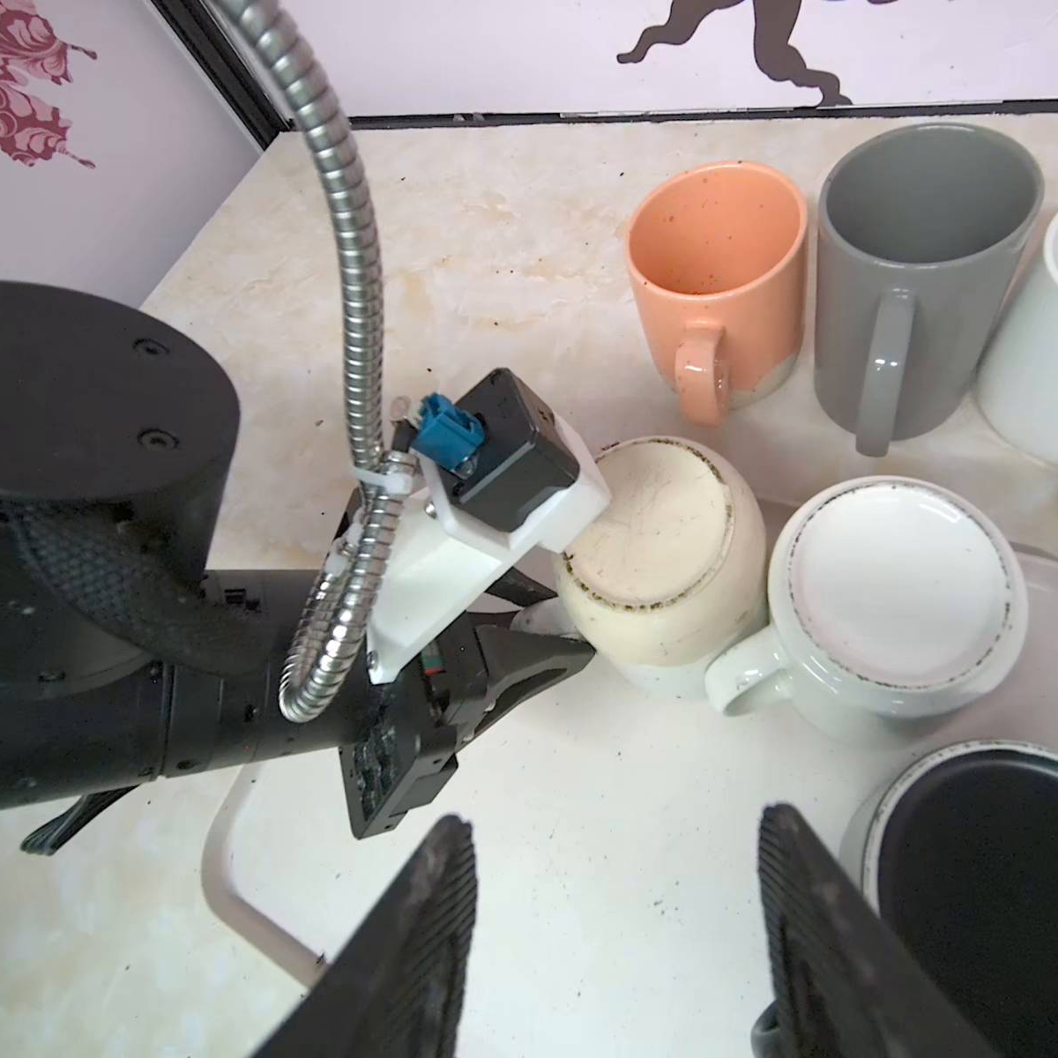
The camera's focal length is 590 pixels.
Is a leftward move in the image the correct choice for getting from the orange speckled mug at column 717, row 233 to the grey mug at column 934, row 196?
no

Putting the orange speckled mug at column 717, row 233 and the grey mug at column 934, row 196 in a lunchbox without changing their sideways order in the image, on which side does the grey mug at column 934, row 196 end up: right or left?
right

